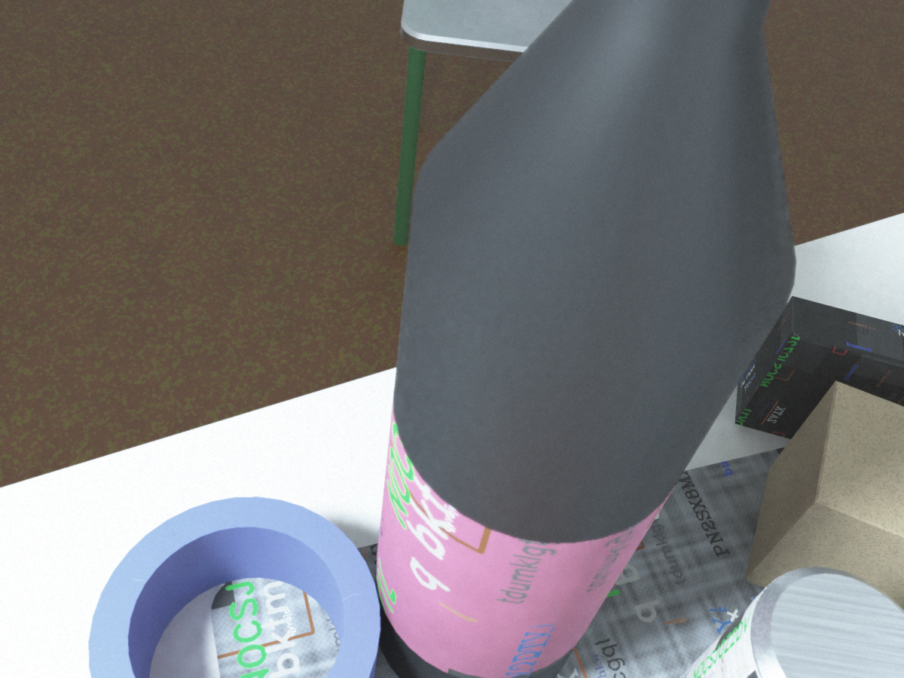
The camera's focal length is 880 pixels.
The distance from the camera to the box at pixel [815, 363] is 411 mm.
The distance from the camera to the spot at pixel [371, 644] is 320 mm.
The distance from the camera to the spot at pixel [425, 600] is 291 mm.
